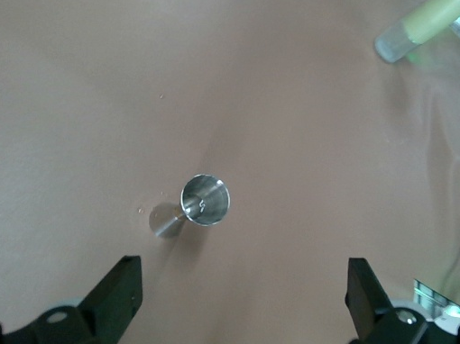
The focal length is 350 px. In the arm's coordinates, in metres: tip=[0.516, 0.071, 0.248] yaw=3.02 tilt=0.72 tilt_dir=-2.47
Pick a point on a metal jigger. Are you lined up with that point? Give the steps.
Metal jigger: at (205, 200)
Spot straight below the gripper: (134, 273)
Error right in the picture ≈ 0.039 m
Error up in the picture ≈ 0.063 m
Picture right, in the arm's axes = (cos(yaw), sin(yaw)) = (cos(3.02), sin(3.02)) = (-0.993, 0.121)
Picture up, in the arm's axes = (-sin(yaw), cos(yaw)) = (-0.121, -0.993)
Move = error right × picture right + error up × picture up = 0.039 × (-0.993, 0.121) + 0.063 × (-0.121, -0.993) = (-0.046, -0.058) m
New position = tip + move = (0.516, 0.071) + (-0.046, -0.058) = (0.470, 0.013) m
Distance to move = √((-0.046)² + (-0.058)²) = 0.074 m
Lined up (within 0.02 m)? 0.074 ≥ 0.02, so no
